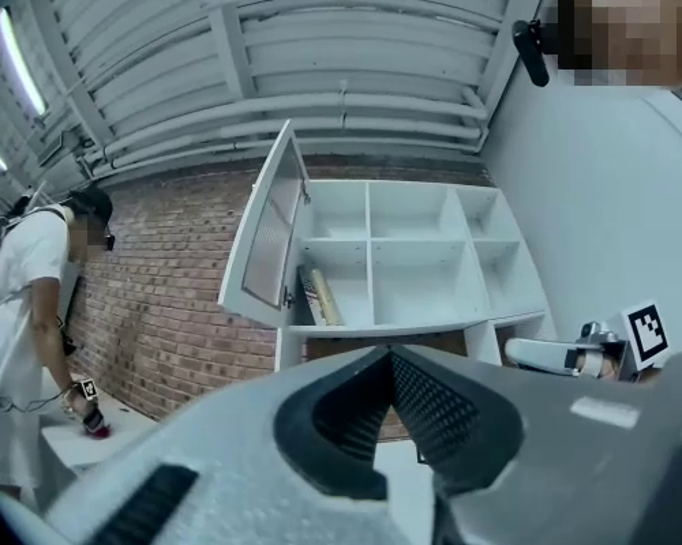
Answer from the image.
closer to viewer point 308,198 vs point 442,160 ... point 308,198
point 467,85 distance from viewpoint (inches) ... 40
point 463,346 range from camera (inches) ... 31
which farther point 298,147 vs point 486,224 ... point 486,224
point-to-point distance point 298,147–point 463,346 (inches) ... 42
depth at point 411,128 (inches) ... 43
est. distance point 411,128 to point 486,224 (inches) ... 31
